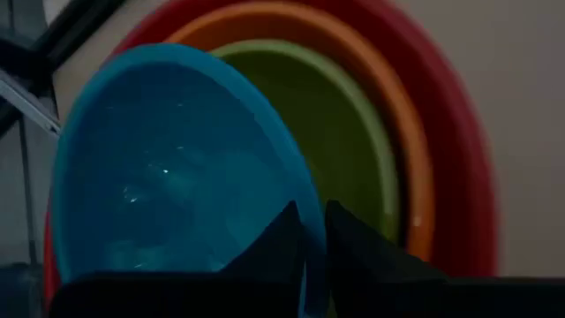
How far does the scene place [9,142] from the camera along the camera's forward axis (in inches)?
20.23

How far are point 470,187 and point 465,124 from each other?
0.080 ft

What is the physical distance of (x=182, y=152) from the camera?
5.78 inches

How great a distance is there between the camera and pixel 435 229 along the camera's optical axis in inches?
4.46

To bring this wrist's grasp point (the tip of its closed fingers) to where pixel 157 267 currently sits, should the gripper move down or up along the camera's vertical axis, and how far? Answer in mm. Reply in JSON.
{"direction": "down", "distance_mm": 37}

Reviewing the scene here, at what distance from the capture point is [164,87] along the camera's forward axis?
4.89 inches

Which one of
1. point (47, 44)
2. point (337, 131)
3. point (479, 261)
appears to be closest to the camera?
point (479, 261)

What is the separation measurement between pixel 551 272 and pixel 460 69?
13.9 cm

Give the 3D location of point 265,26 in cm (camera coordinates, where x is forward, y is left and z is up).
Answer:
(16.7, 1.1, 7.8)

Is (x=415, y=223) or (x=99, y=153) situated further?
(x=99, y=153)

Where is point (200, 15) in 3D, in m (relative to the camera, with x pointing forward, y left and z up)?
(0.186, 0.054, 0.095)

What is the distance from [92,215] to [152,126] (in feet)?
0.184

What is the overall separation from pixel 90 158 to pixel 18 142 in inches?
20.39

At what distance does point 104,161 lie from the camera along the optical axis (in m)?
0.144

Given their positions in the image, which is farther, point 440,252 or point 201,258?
point 201,258

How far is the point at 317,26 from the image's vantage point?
0.145m

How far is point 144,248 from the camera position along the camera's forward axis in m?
0.151

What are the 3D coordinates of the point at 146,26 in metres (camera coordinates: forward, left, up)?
(0.204, 0.099, 0.096)

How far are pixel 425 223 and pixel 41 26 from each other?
609 millimetres

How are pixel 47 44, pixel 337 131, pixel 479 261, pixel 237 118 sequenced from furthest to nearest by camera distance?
pixel 47 44 → pixel 337 131 → pixel 237 118 → pixel 479 261

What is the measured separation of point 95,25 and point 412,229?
19.74 inches

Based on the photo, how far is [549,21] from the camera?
0.609 ft

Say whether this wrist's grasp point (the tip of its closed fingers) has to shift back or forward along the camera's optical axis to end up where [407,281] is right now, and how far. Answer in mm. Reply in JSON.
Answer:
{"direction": "back", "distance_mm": 60}

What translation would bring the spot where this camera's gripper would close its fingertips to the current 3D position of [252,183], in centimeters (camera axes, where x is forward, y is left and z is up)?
(2.8, 2.5, 0.8)

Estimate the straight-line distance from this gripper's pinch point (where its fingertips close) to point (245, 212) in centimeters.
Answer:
4.3

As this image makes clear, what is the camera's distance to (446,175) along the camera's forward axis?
0.112 m

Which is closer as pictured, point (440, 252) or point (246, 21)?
point (440, 252)
